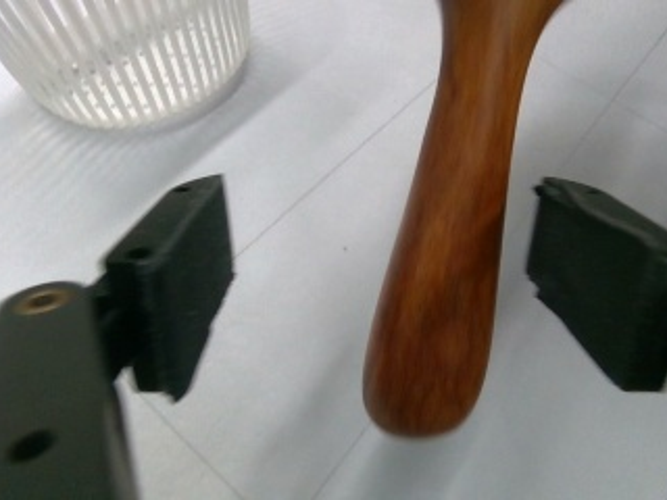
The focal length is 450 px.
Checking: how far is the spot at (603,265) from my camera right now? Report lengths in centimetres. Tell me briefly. Somewhere near 8.6 centimeters.
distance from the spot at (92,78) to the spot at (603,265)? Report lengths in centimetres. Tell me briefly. Around 21.7 centimeters, point to point.
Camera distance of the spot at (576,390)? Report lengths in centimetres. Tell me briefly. 19.1 centimeters, roughly.
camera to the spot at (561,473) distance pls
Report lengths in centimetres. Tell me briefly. Around 17.4 centimeters.
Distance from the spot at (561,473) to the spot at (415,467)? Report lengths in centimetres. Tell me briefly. Around 5.9 centimeters, point to point.
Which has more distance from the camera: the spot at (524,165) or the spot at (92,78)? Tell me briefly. It's the spot at (524,165).
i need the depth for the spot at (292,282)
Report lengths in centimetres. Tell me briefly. 20.7 centimeters, roughly.
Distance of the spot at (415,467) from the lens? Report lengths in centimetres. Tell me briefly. About 17.3 centimeters.
